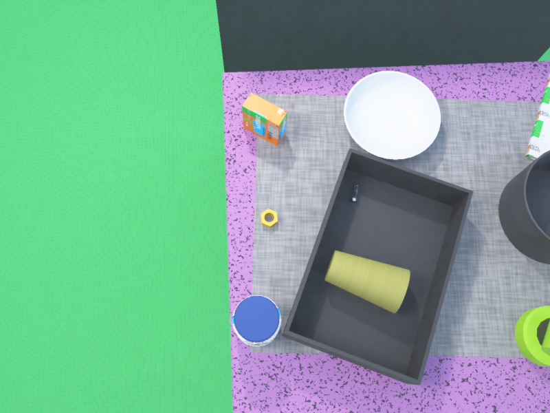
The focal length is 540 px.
Seen from the camera, the box at [264, 119] lies at a depth of 0.843m.
The distance between the lens and the bowl at [392, 115] is 0.932m.
Comparing pixel [414, 119] and pixel [357, 269], the more distant object is pixel [414, 119].
In this image, the depth of pixel [124, 312] is roughly 1.444m.
The z-distance from the camera to the nut at [271, 213] is 0.869m.
Between the cup at [369, 279] and the nut at [271, 213], the distance is 0.193m.
